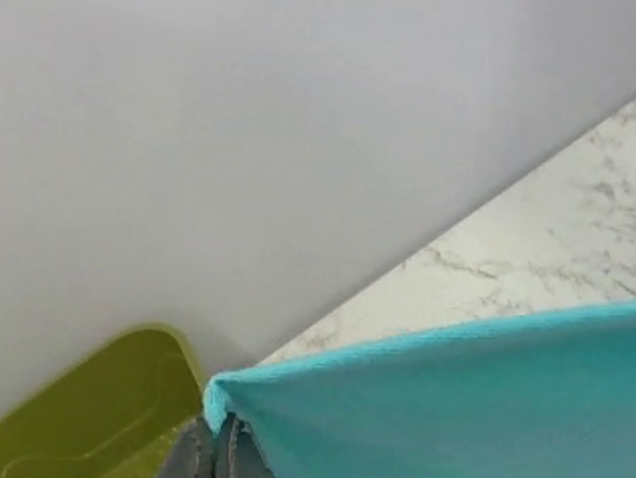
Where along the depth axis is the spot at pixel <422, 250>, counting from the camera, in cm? Approximately 92.2 centimetres.
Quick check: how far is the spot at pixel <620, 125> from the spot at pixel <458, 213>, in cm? I get 19.6 centimetres.
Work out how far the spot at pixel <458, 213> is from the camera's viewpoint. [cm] It's about 92.5 centimetres away.
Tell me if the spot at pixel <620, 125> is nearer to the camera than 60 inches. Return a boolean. true
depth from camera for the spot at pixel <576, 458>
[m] About 0.154 metres.
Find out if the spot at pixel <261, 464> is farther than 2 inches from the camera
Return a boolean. true
